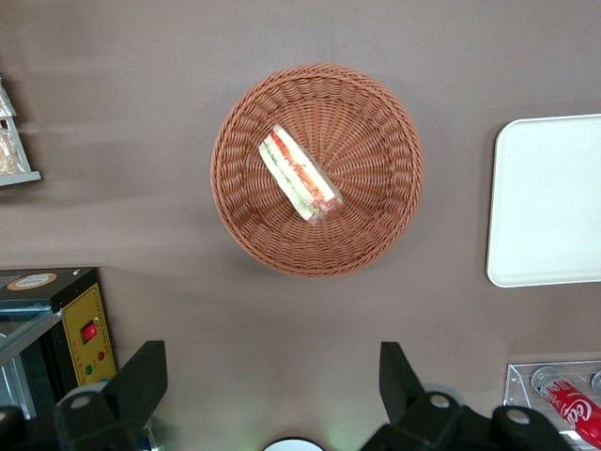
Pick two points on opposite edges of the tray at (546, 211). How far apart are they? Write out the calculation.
Physical size ≈ 26.5 cm
Edge pixels: (544, 118), (544, 284)
Size in the image = 284 − 118 = 166 px
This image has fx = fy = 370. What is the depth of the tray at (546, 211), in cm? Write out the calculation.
Depth = focal length × physical size / size in the image = 370 × 26.5 / 166 = 59.1 cm
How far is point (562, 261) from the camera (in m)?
0.592
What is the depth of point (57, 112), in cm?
53.2
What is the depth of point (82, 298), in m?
0.543
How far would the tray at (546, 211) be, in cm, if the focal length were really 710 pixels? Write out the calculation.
Depth = focal length × physical size / size in the image = 710 × 26.5 / 166 = 113.3 cm
